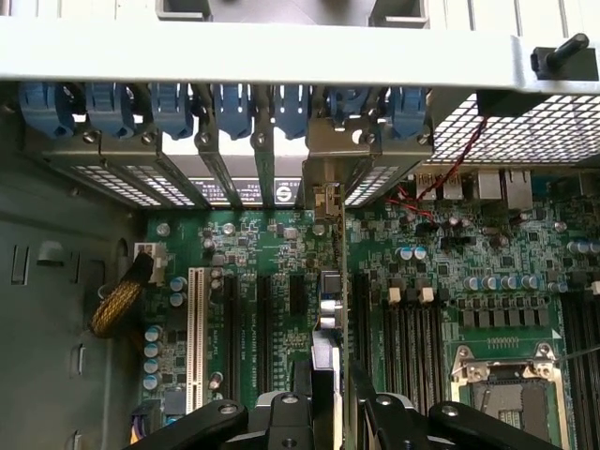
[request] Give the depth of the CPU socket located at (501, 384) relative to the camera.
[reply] The CPU socket located at (501, 384) sits about 9.3 in away.
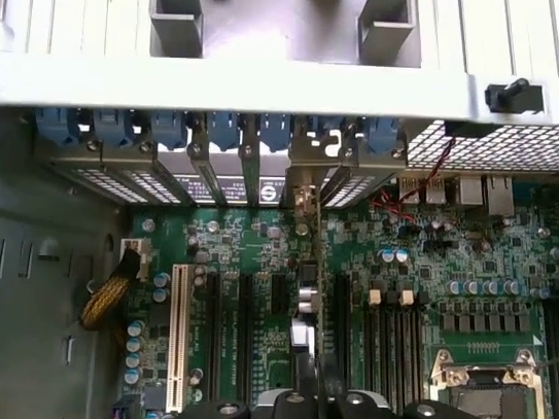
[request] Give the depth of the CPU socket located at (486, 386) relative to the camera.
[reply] The CPU socket located at (486, 386) sits about 10.1 in away.
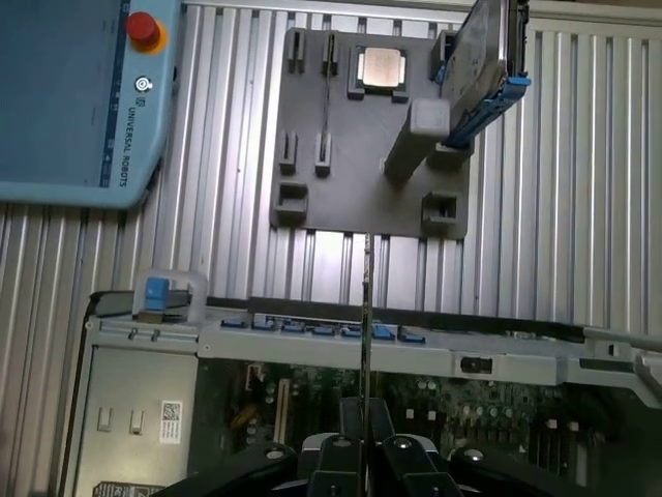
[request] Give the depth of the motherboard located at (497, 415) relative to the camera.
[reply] The motherboard located at (497, 415) sits about 15.5 in away.
